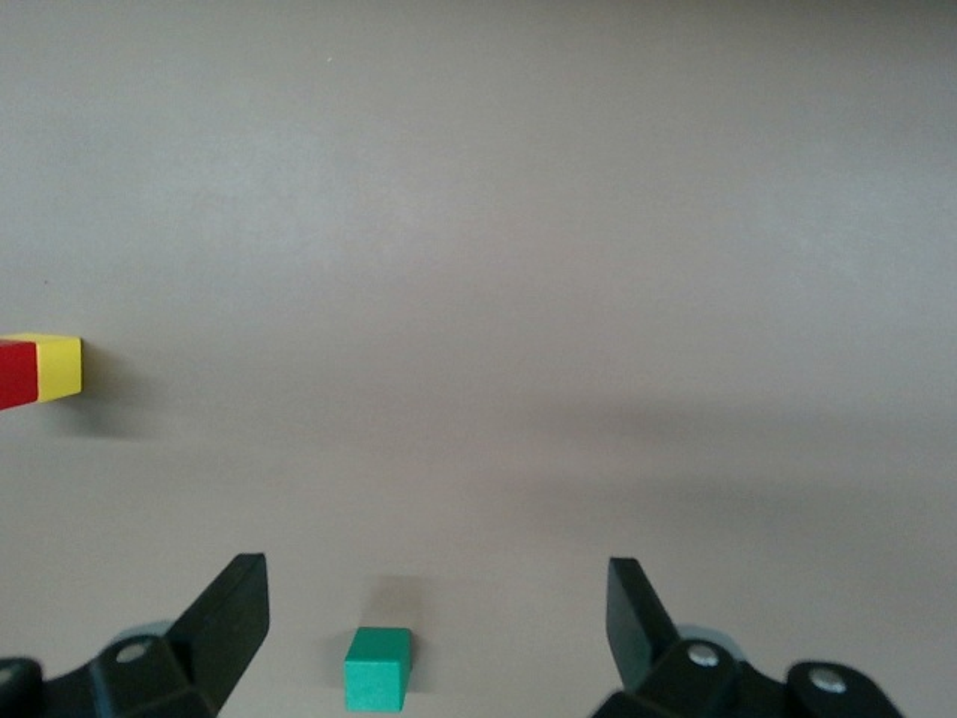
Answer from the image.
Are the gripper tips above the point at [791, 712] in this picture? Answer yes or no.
Yes.
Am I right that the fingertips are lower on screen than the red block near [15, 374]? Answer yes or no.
Yes.
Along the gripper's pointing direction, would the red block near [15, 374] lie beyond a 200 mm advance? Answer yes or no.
Yes.
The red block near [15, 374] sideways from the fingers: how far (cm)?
left: 35
